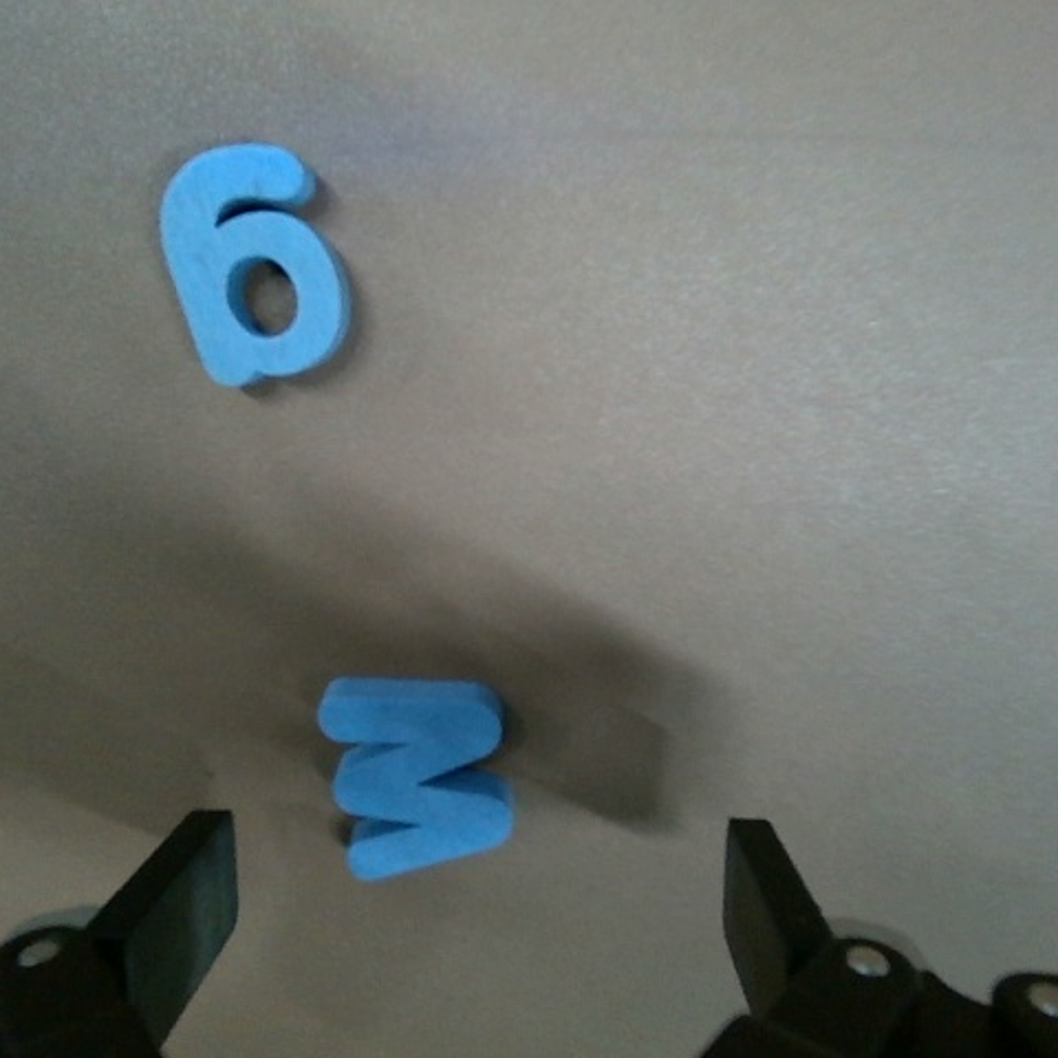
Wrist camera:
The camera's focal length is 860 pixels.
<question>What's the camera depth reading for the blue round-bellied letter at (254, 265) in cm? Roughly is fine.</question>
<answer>about 13 centimeters</answer>
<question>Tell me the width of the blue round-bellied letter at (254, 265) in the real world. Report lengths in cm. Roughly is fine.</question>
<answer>about 2 centimeters</answer>
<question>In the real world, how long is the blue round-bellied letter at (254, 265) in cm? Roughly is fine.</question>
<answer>about 3 centimeters</answer>
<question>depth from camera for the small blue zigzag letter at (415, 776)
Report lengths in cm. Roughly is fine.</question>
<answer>about 15 centimeters</answer>
